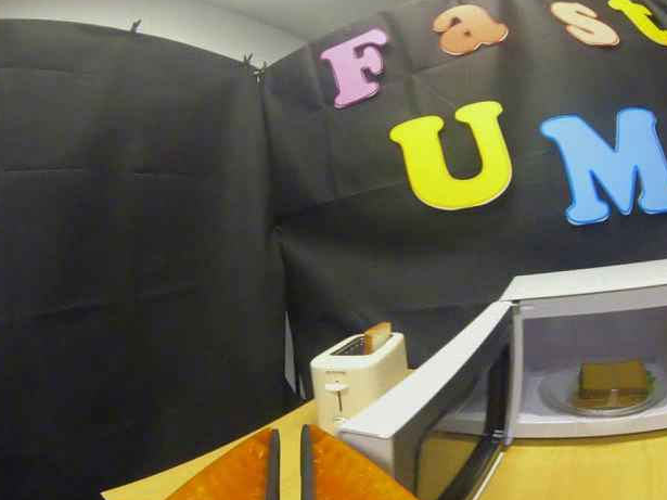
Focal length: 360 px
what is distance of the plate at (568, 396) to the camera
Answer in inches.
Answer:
I'd estimate 17.4in.
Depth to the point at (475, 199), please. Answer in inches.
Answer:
The point at (475, 199) sits about 33.4in away.
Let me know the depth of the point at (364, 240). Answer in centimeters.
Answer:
I'd estimate 102.0cm.
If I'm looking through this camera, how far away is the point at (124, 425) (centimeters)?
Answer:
Roughly 64.5cm from the viewpoint.
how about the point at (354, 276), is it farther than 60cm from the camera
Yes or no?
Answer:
Yes
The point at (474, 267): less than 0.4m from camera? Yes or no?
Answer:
No
